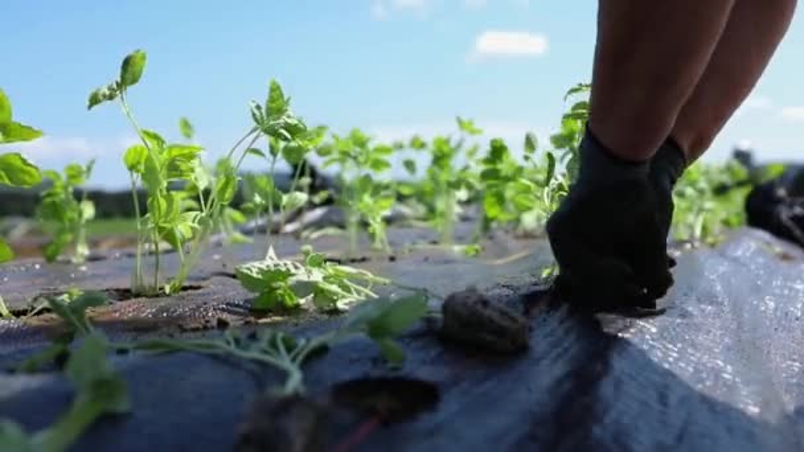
Query: Tell me the actual length of the young plant with leaves located at (303,350).
[A] 17.4 cm
[B] 11.5 cm
Result: A
Query: Please report the distance between the lens and the black glove located at (610,235).
[A] 454.5 cm
[B] 103.3 cm
[C] 953.4 cm
[D] 216.6 cm
Result: B
Query: For my depth test, please say which of the plant stem located at (209,218) and the young plant with leaves located at (303,350) is the farther object.
[A] the plant stem
[B] the young plant with leaves
Result: A
Query: open gripper how much for the black glove located at (610,235)?
[A] 4.2 cm
[B] 8.4 cm
Result: B
